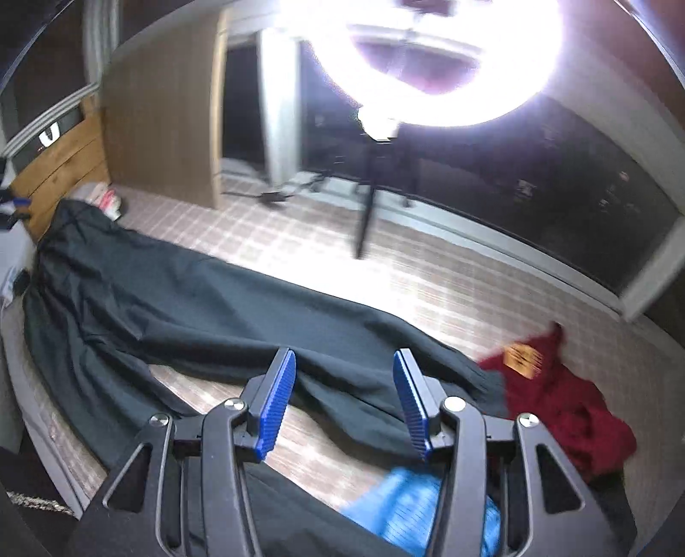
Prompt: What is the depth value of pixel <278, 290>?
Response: 351 mm or so.

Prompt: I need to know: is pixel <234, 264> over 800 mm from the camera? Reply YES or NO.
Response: NO.

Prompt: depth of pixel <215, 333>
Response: 283 mm from the camera.

